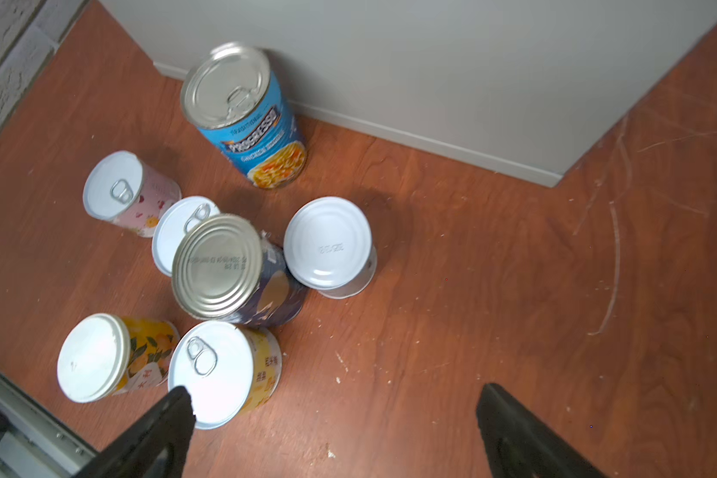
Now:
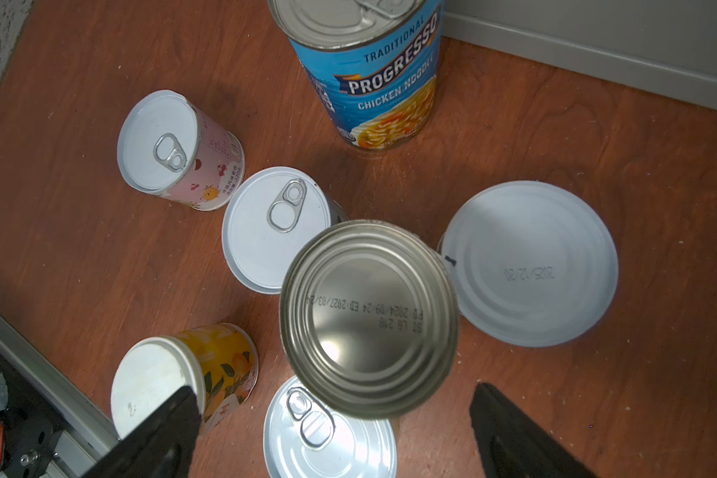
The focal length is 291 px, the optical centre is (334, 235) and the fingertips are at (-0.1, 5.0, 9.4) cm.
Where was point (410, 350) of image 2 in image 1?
[240, 279]
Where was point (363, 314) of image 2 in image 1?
[217, 263]
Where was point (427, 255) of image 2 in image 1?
[250, 229]
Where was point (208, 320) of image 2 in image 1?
[144, 319]
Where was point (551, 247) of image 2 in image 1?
[341, 232]
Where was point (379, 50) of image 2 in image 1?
[239, 128]
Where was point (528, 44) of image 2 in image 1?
[353, 123]
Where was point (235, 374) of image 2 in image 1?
[158, 346]
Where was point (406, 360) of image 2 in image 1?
[236, 284]
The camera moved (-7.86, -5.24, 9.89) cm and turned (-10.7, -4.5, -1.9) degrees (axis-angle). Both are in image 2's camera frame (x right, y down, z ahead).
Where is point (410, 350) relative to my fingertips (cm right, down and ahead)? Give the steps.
In image 1: (240, 279)
Lens distortion: small
Corrected for the turn = (240, 279) rotated by (10.7, 4.5, 1.9) degrees = (265, 221)
Disparity in x = 265 - 410 = -145 px
Pixels from centre = 265 - 334 = -69 px
Depth = (focal length · move right - pixels from centre · move ahead) / disparity = (291 · (-7.86) - (-69) · 9.89) / (-145) = (-2287.26 - (-682.41)) / (-145) = -1604.85 / (-145) = 11.1 cm
Right of the camera ≈ 2.9 cm
Down from the camera ≈ 4.1 cm
From the fingertips = (right, down, depth) - fingertips = (2.9, 4.1, 11.1) - (-0.1, 5.0, 9.4) = (3.0, -0.9, 1.7) cm
Between the fingers? no
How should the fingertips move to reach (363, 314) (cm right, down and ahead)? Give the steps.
In image 1: (217, 263)
Lens distortion: small
Corrected for the turn = (217, 263) rotated by (10.7, 4.5, 1.9) degrees = (243, 205)
Disparity in x = 243 - 363 = -120 px
Pixels from centre = 243 - 334 = -91 px
Depth = (focal length · move right - pixels from centre · move ahead) / disparity = (291 · (-7.86) - (-91) · 9.89) / (-120) = (-2287.26 - (-899.99)) / (-120) = -1387.27 / (-120) = 11.6 cm
Right of the camera ≈ 1.2 cm
Down from the camera ≈ 3.0 cm
From the fingertips = (right, down, depth) - fingertips = (1.2, 3.0, 11.6) - (-0.1, 5.0, 9.4) = (1.3, -2.0, 2.2) cm
Between the fingers? no
